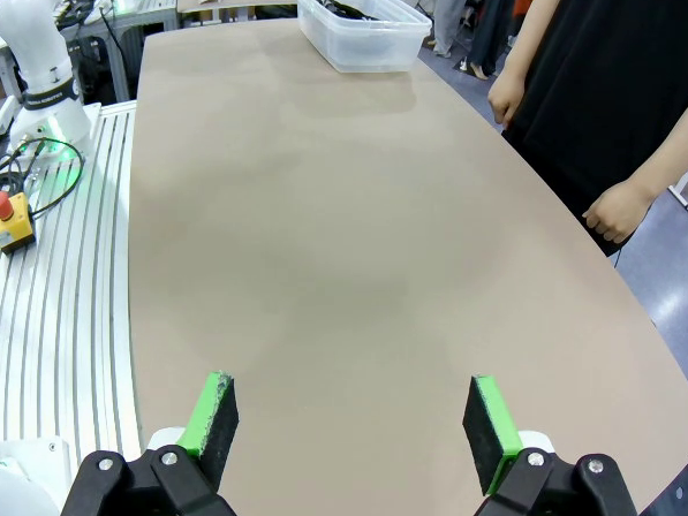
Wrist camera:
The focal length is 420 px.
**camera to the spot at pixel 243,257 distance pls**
The spot at pixel 243,257 sits about 44.1 cm away.

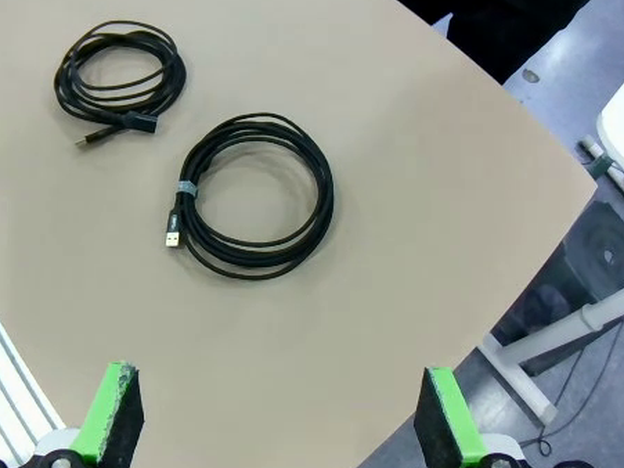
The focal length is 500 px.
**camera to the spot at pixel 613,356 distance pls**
The spot at pixel 613,356 sits about 143.0 cm away.

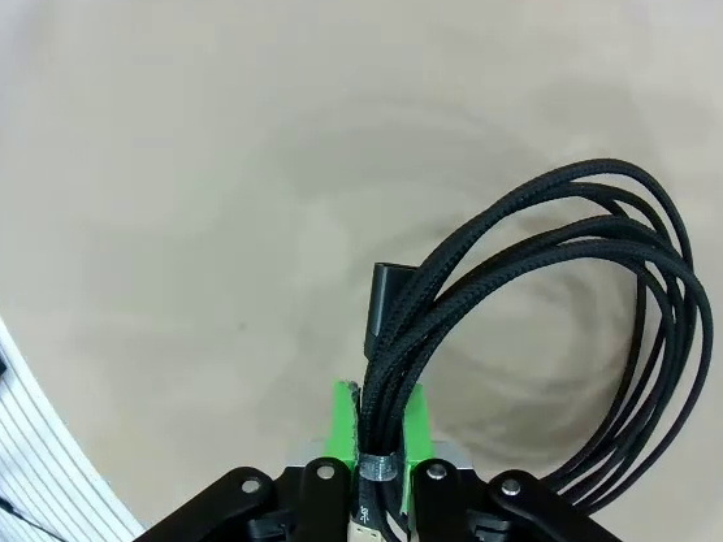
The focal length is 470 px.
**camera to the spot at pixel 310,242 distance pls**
The spot at pixel 310,242 sits about 18.7 cm away.

